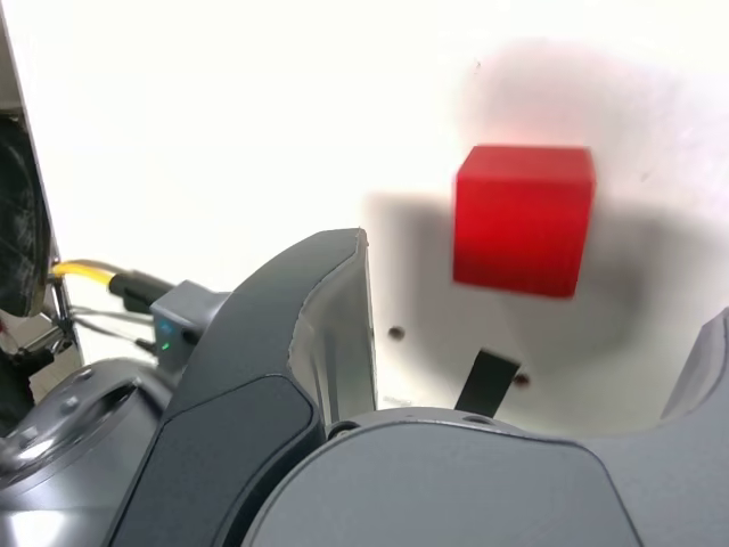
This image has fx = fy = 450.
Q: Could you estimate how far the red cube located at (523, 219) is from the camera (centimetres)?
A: 13.5 cm
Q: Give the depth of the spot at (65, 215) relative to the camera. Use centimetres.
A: 27.9 cm
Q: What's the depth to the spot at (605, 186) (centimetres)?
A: 16.1 cm
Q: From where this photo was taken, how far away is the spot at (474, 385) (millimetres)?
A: 227 mm
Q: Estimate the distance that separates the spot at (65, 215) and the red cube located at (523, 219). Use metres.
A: 0.277 m
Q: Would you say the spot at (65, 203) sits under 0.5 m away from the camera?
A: Yes
